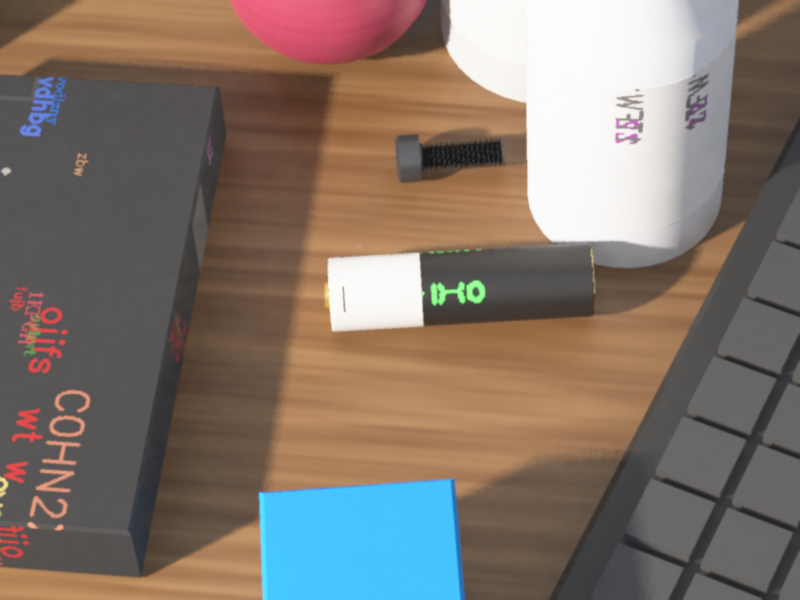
### Looking at this photo, what's the depth of the bolt at [442, 156] (cm)? Number only.
70

### Estimate the distance that separates the battery at [460, 287] and point [165, 235]. I need it in cm. Number only.
7

### Guess how far the battery at [460, 287] is from the lens. I need it in cm. Number only.
67

### So how far away from us is point [500, 83] in this picture (cm)? Number only.
72

